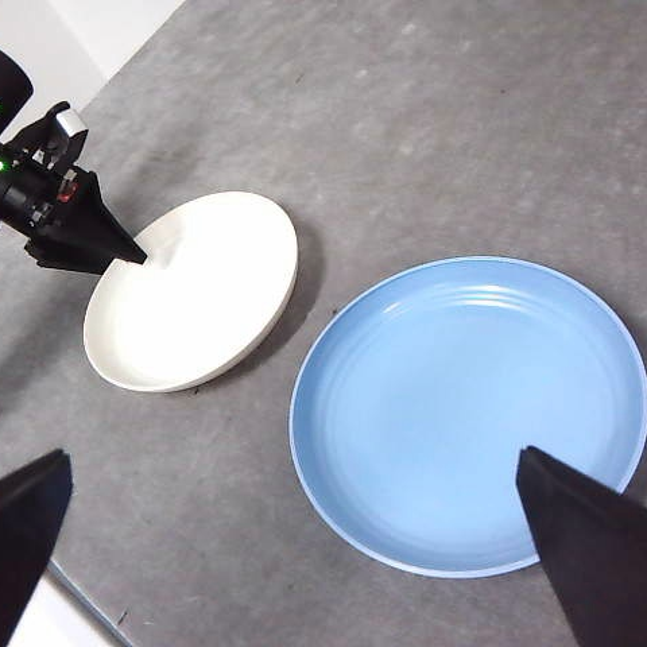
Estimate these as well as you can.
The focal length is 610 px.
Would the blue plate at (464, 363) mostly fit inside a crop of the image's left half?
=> no
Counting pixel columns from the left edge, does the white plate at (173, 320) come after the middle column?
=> no
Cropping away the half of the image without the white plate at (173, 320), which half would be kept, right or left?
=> left
